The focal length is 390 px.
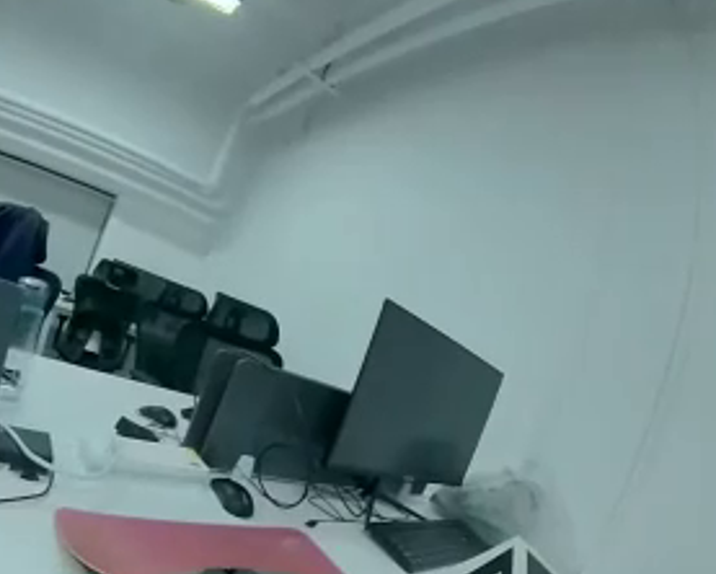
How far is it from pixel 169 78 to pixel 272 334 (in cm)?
265.1

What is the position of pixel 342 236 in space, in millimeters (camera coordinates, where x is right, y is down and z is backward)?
(-84, -293, -2337)

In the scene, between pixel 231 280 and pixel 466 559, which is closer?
pixel 466 559

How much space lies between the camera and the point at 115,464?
496 mm

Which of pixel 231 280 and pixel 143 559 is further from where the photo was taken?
pixel 231 280

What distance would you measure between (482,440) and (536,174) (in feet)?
3.54

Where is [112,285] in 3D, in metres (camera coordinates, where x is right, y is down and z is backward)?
(-1.605, -0.070, -2.268)

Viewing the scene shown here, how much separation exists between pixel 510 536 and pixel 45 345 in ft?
9.92

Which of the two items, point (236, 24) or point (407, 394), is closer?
point (407, 394)

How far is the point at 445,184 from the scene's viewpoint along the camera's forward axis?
1.99 meters

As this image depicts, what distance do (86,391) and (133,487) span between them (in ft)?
1.54

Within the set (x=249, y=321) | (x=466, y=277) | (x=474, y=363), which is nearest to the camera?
(x=474, y=363)

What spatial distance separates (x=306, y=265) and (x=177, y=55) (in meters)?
2.22

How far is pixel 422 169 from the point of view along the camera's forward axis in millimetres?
2137

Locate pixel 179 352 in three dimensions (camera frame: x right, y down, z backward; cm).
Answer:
(-65.9, 23.5, -133.9)

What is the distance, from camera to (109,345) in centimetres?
232.1

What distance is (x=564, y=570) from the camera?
99.0cm

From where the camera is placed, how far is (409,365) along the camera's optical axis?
33.70 inches

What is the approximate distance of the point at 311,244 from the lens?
2.51m

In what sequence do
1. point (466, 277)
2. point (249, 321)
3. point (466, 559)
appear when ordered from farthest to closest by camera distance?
point (466, 277)
point (249, 321)
point (466, 559)

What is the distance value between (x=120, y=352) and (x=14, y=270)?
62.74 inches

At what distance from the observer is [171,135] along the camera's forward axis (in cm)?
297.0

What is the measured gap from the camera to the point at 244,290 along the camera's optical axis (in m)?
2.84
